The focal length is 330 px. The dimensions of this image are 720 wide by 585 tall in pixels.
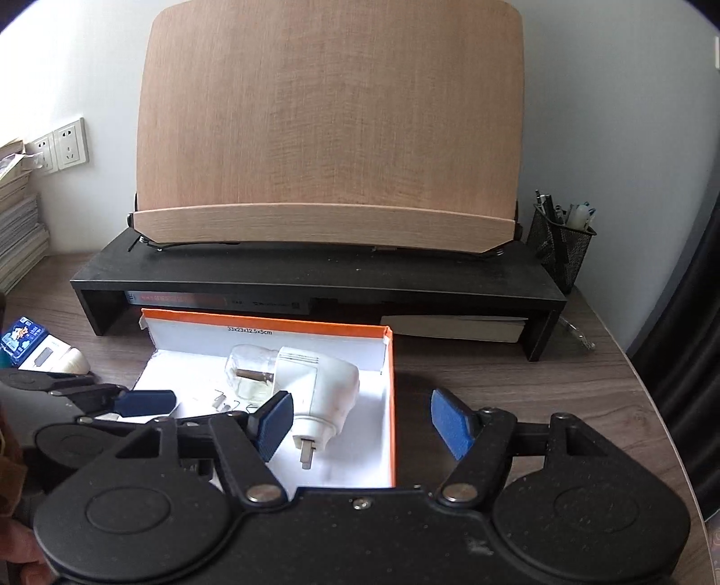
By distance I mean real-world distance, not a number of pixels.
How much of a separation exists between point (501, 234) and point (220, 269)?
0.827 ft

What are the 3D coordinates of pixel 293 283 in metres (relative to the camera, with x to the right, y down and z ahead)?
(-0.053, -0.024, 0.256)

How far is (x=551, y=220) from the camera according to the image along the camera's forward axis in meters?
0.36

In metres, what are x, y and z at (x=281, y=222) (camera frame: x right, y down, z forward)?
(-0.071, -0.082, 0.283)

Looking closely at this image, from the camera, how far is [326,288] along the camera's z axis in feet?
0.83

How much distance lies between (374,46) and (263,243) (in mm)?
214

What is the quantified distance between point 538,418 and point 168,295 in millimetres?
389

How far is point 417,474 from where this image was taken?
0.700 ft

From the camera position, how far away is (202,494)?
0.170 feet

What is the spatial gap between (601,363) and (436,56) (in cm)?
35.5

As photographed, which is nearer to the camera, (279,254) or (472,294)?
(472,294)

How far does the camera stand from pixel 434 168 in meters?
0.27

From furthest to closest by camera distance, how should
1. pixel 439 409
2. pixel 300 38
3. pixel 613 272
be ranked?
pixel 613 272
pixel 300 38
pixel 439 409

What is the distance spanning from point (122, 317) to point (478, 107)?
1.438ft

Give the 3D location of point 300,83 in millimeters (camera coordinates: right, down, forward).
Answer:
(-54, -207, 243)

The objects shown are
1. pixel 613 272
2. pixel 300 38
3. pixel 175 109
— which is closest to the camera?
pixel 300 38

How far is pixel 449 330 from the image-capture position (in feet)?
1.02

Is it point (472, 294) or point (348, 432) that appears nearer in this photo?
point (348, 432)

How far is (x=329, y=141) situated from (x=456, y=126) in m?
0.11

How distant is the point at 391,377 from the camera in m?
0.22

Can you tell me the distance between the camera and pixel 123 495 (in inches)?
1.75

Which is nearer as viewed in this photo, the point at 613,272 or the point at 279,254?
the point at 279,254

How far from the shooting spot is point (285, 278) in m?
0.26
